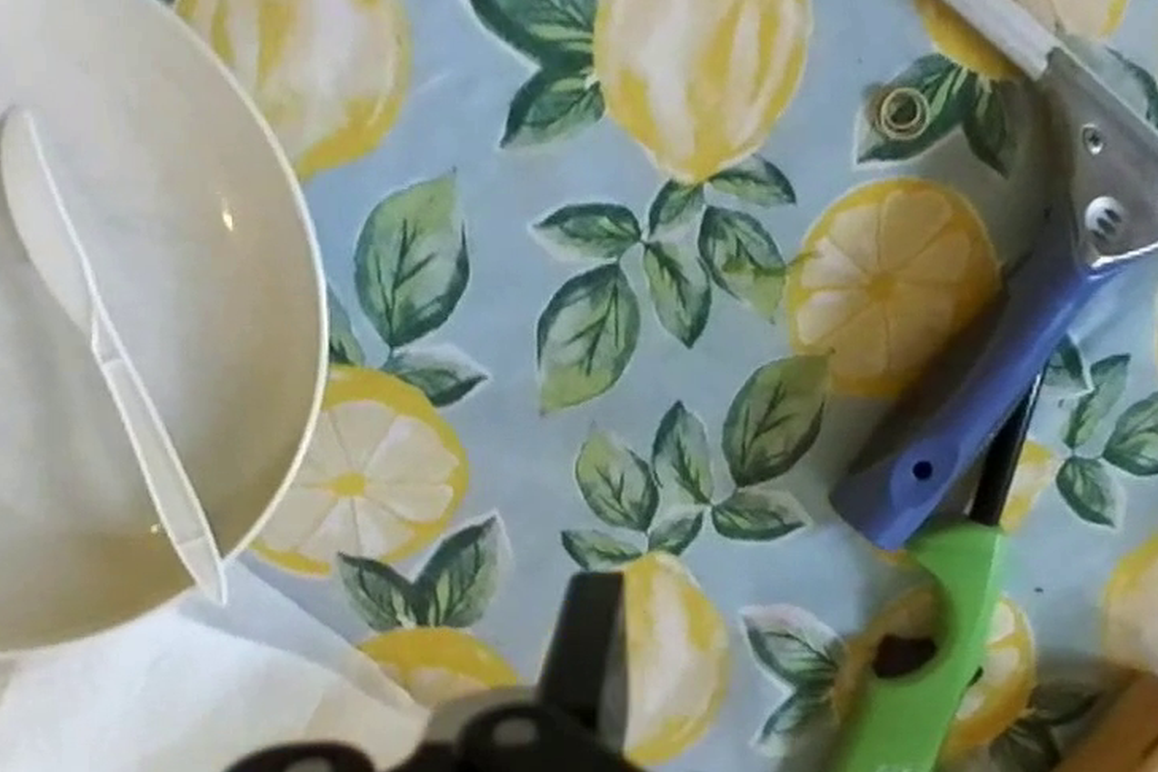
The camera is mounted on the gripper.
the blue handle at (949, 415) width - 3.1 cm
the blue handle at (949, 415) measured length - 11.5 cm
